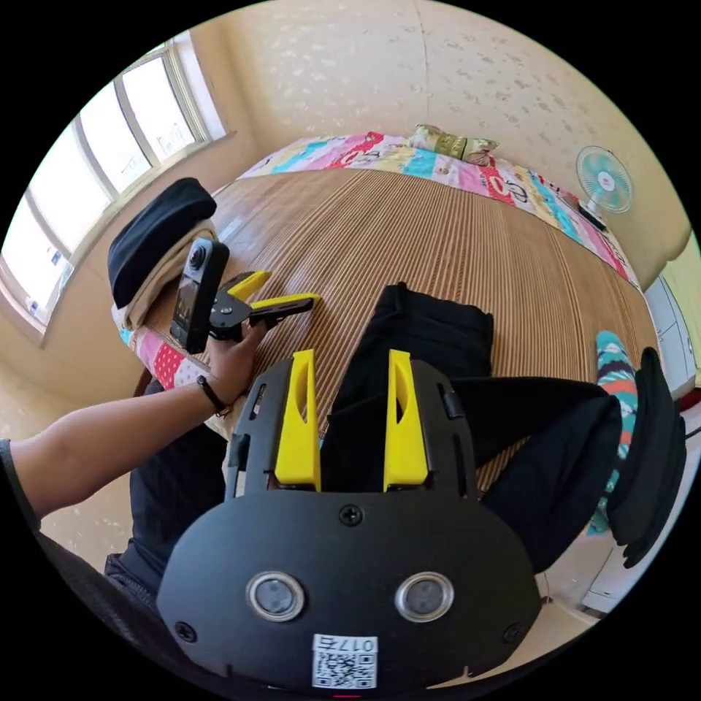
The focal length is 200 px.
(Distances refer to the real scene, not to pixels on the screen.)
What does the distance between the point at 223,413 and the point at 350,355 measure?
9.71 inches

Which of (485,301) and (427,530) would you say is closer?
(427,530)

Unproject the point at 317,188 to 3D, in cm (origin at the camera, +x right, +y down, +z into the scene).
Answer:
(-12.4, -61.5, 59.6)

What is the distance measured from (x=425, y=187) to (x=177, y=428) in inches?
36.37

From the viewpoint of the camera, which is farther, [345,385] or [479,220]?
[479,220]

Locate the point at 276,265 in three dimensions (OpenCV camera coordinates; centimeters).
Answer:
(-18.0, -22.1, 44.7)

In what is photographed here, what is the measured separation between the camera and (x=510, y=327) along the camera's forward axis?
322 mm

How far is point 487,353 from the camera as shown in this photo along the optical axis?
0.293 m

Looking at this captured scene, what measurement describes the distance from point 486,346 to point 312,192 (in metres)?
0.735

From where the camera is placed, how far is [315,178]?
64.3 centimetres

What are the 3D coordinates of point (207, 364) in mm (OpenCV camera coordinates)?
(-291, 14, 357)

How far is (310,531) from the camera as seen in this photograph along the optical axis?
1.59 inches

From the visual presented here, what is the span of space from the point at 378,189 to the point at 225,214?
0.624 metres

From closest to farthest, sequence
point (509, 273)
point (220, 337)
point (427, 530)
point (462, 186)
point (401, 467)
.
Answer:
point (427, 530) < point (401, 467) < point (220, 337) < point (509, 273) < point (462, 186)

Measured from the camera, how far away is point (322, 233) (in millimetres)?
476

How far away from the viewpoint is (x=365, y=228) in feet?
1.525

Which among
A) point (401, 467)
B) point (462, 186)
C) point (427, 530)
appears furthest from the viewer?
point (462, 186)

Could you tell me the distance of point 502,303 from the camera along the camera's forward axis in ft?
1.134

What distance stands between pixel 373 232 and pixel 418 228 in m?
0.120

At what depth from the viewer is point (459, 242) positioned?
0.422 m

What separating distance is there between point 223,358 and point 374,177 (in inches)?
31.64

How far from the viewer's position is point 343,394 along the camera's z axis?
0.996 ft
